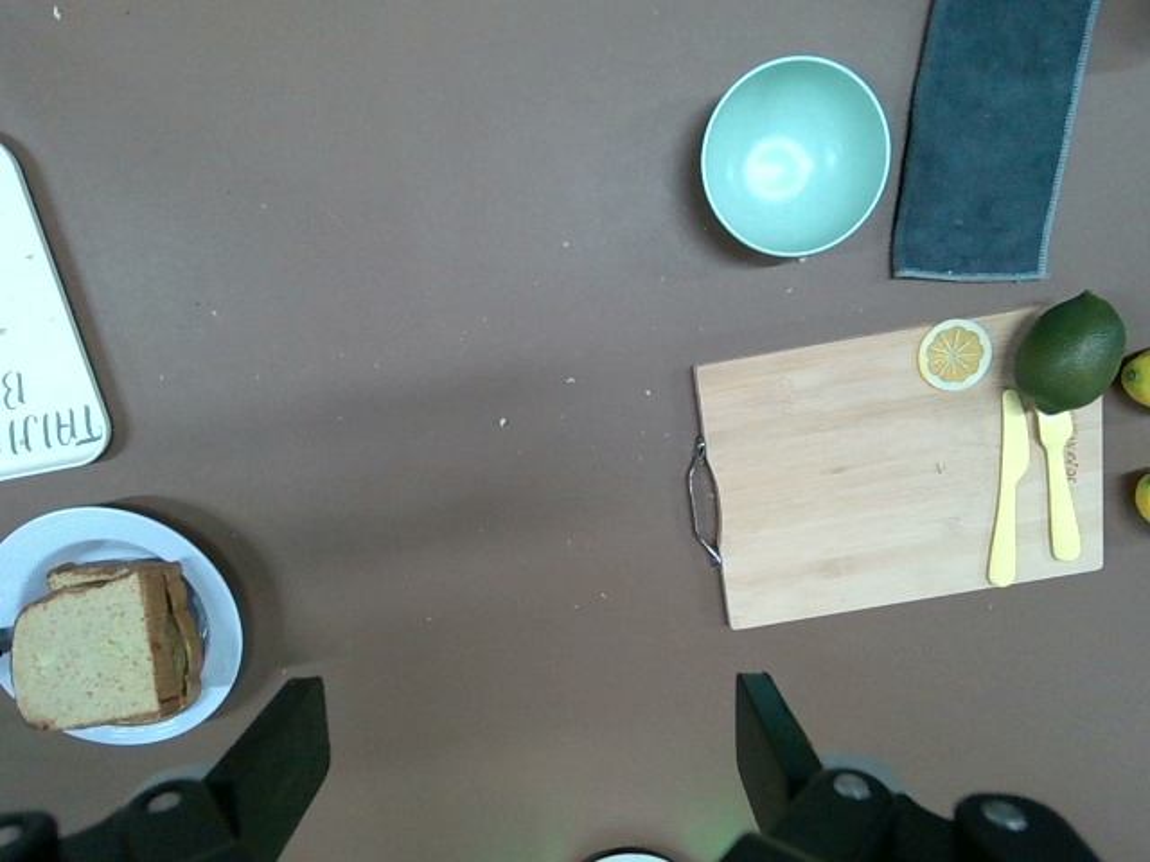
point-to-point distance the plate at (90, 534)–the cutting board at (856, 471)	63.9cm
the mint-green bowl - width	13.4cm
